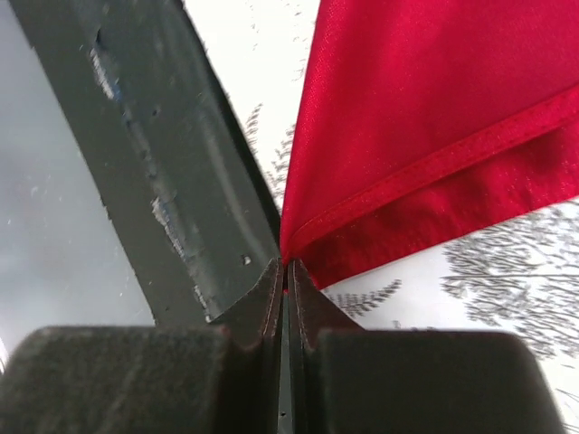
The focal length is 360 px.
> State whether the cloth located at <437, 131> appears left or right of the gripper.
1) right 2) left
1) right
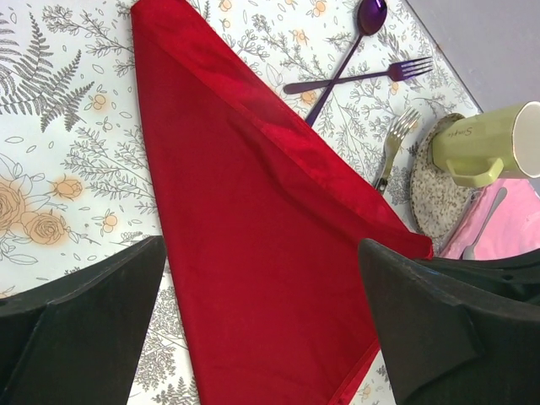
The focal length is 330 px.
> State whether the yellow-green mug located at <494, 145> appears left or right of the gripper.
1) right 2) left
1) right
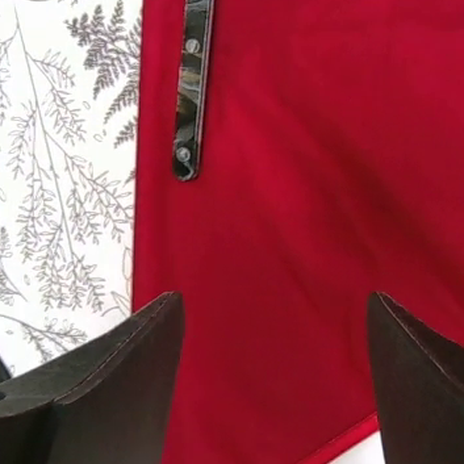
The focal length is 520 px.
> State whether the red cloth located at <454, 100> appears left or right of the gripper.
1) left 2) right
2) right
